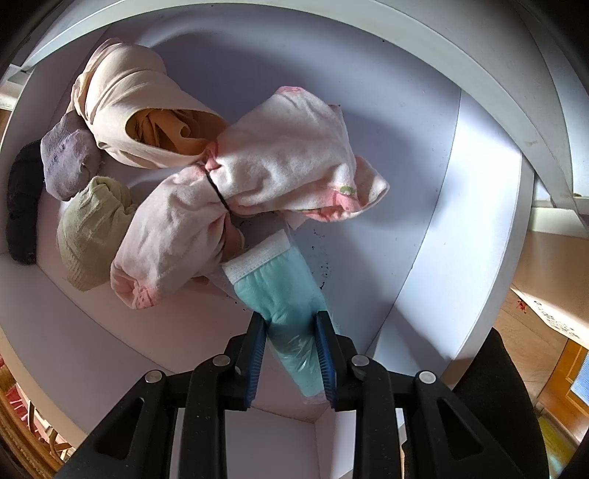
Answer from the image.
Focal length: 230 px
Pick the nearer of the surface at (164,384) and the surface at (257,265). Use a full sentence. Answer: Of the surface at (164,384) and the surface at (257,265), the one in front from the camera's view is the surface at (164,384).
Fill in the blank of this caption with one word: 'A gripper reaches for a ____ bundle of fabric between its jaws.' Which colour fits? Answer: Turquoise
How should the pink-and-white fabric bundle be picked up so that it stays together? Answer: Grip it gently around the tied middle so the dark band doesn't slip off.
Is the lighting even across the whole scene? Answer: No, bright areas and shadows
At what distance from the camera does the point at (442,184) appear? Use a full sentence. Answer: From where the picture was taken, the point at (442,184) is about 7.2 inches away.
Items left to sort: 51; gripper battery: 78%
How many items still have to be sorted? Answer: There are 51 items left to sort.
